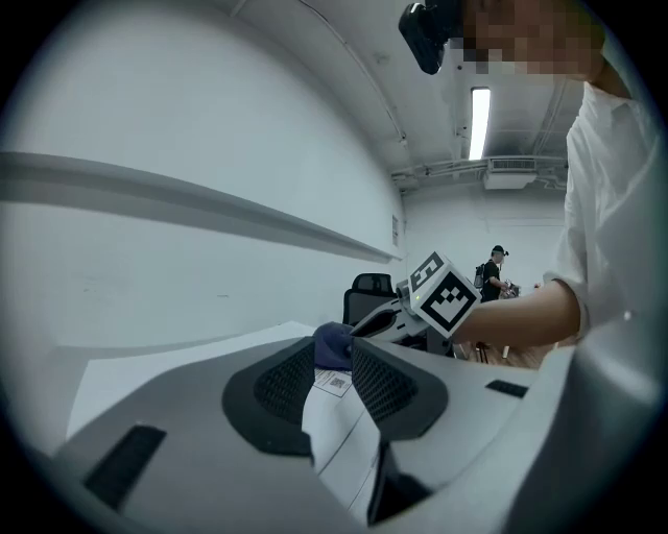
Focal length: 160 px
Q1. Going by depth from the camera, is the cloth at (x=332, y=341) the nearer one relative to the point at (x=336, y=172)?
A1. yep

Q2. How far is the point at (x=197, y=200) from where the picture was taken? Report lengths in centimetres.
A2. 61.1

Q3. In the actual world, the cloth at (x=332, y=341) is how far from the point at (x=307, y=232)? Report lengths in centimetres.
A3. 107.6

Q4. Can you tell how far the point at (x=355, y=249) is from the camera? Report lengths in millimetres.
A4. 1827

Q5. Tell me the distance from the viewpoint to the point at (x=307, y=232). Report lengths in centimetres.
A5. 121.8

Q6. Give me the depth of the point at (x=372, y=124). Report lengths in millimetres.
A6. 1658

